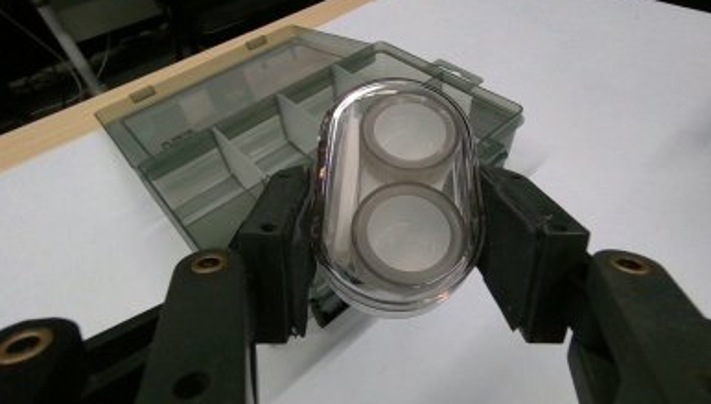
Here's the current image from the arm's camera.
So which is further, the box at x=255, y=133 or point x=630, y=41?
Point x=630, y=41
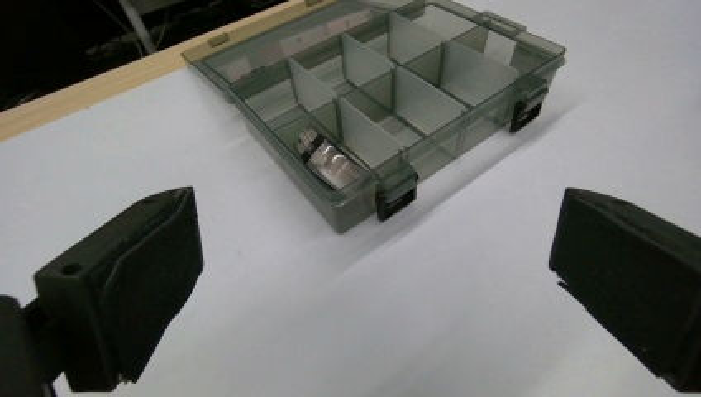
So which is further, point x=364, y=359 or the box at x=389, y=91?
The box at x=389, y=91
